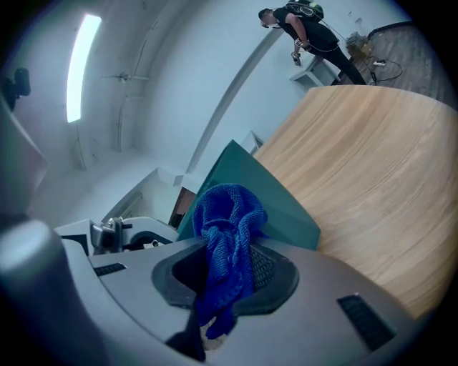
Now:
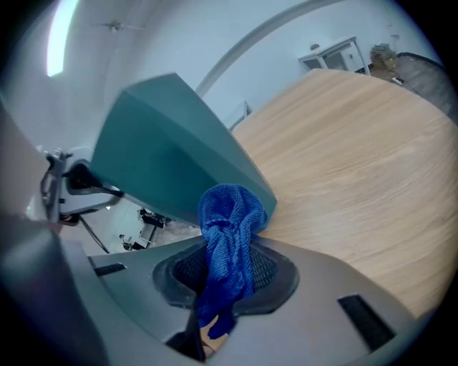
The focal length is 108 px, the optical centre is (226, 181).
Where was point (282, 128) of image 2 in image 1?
[304, 157]
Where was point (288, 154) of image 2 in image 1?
[318, 183]
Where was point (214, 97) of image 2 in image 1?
[223, 131]
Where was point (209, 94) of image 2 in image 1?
[218, 130]
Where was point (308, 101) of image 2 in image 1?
[320, 125]
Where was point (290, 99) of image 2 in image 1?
[301, 124]
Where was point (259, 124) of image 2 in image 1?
[278, 154]
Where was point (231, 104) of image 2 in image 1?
[240, 135]
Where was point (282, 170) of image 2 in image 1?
[317, 200]
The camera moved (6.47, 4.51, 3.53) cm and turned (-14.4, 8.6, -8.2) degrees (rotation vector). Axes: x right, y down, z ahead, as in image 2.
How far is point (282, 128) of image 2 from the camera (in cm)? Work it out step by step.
Match in image 1: (304, 157)
Lens distortion: too large to triangulate
Depth ≈ 35.0 cm
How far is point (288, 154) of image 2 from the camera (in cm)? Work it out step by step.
Match in image 1: (318, 183)
Lens distortion: too large to triangulate
Depth ≈ 26.7 cm
